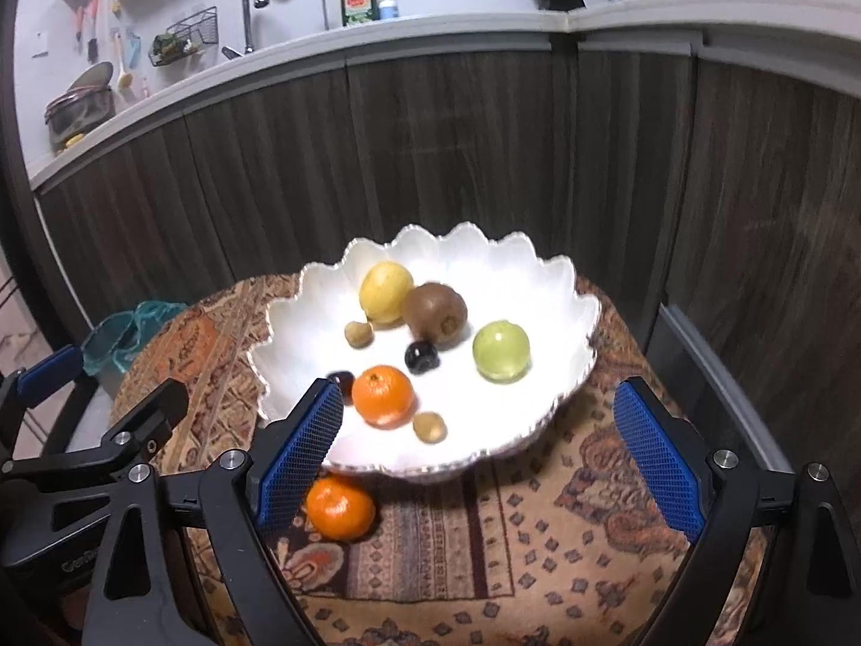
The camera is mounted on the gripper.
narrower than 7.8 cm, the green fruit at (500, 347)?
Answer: Yes
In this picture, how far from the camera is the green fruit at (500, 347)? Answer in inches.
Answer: 11.2 in
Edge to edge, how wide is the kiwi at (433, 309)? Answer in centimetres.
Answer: 5.9 cm
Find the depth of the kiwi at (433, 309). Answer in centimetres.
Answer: 31.7 cm
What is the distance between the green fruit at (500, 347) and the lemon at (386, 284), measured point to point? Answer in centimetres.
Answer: 12.8 cm
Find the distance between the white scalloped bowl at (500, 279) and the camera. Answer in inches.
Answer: 14.8 in
